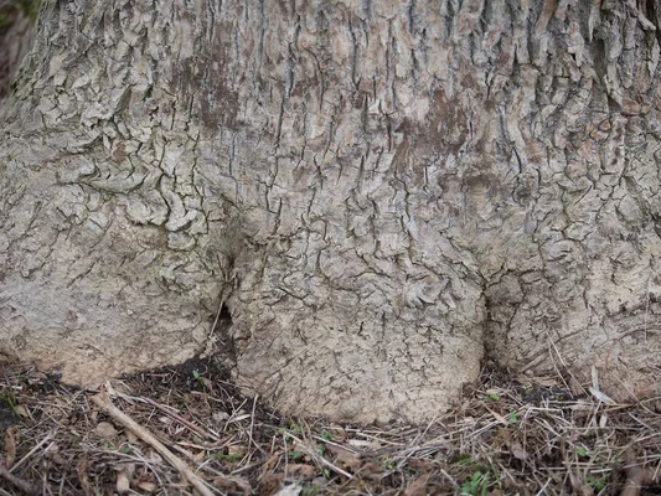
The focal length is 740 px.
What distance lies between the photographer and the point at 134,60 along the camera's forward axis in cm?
221

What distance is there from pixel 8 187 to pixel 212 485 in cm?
116

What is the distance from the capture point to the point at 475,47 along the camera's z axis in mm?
2069

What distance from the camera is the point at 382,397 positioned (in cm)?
234

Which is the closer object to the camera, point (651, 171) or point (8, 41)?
point (651, 171)

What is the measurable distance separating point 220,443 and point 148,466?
0.23m

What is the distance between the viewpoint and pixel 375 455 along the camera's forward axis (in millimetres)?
2190

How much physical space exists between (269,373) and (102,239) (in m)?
0.68

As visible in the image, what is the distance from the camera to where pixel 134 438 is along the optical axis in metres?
2.22

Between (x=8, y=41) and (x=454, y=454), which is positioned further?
(x=8, y=41)

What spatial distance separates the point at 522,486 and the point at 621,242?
2.67 feet

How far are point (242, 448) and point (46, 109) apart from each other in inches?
47.9

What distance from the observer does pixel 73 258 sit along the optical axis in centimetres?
235

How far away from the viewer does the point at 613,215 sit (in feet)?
7.51

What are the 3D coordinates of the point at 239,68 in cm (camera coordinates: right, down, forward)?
(-26, -52, 213)

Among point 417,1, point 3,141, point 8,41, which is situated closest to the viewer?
point 417,1

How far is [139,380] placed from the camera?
7.89ft

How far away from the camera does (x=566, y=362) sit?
7.86ft

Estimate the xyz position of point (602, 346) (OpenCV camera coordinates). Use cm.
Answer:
(87, 32, 238)

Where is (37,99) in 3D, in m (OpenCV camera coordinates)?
(-0.93, -0.47, 2.35)

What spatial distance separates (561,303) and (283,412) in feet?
3.12

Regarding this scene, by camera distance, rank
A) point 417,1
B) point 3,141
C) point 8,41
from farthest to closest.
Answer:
point 8,41
point 3,141
point 417,1

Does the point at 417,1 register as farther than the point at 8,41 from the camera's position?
No
